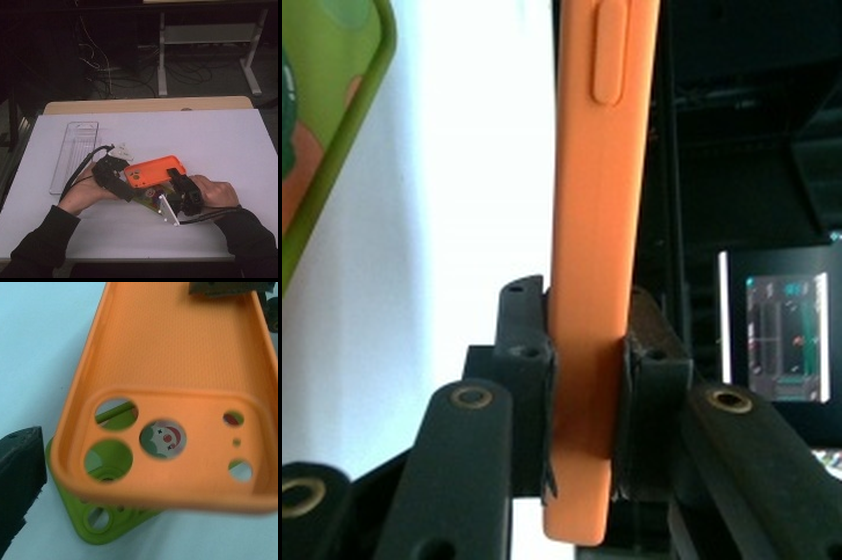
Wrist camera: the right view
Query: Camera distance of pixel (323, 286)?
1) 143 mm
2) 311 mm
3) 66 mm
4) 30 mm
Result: 1) 143 mm
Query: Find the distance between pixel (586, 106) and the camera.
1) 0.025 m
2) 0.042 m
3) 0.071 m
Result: 3) 0.071 m
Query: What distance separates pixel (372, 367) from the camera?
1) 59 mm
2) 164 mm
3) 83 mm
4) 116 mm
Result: 2) 164 mm
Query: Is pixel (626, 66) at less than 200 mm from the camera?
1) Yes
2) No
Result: 1) Yes
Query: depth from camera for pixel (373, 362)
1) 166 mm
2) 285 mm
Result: 1) 166 mm
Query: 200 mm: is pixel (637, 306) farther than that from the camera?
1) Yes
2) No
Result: 2) No
